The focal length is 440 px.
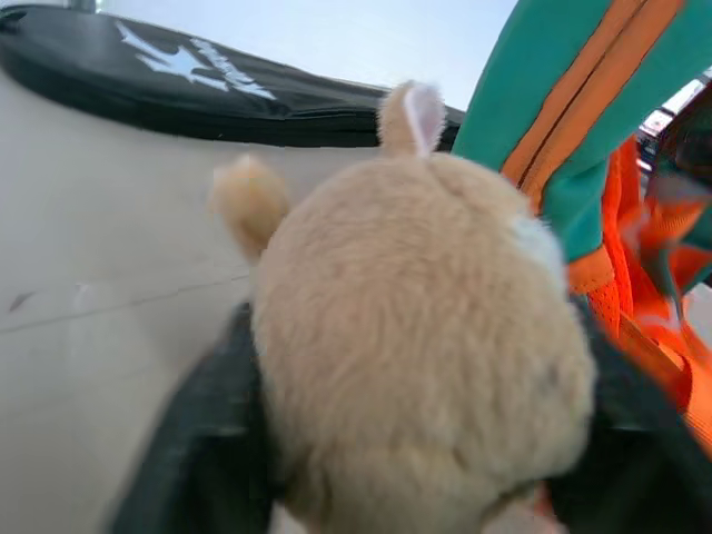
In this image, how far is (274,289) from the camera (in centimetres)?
6.8

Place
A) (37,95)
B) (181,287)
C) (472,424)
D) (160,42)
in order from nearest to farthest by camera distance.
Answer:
(472,424), (181,287), (37,95), (160,42)

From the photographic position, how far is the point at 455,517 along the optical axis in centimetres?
5.6

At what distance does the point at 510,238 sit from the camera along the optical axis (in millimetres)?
63

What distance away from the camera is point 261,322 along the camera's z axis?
67 mm

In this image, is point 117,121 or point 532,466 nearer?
point 532,466

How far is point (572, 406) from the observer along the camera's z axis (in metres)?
0.06

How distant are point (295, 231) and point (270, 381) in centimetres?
2.3

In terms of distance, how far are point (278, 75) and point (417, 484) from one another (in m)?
0.55

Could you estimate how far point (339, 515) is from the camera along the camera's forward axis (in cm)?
5.8

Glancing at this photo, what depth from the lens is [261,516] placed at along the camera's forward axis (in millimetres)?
65

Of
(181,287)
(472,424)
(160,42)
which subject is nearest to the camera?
(472,424)

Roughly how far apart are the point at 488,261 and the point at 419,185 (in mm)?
16

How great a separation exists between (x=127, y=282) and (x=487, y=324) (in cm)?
19.7

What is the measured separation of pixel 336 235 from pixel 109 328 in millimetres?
159

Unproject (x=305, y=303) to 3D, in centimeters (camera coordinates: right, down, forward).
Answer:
(-0.7, 0.5, 6.2)

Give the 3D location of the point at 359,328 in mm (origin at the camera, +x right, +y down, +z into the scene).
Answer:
(0, 8, 58)

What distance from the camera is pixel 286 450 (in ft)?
0.20

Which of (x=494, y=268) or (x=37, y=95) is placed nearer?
(x=494, y=268)

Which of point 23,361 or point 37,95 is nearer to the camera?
point 23,361

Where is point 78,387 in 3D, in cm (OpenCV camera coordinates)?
(-10.1, 4.4, 15.9)

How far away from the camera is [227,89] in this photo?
0.41 meters

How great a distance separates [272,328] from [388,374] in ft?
0.06
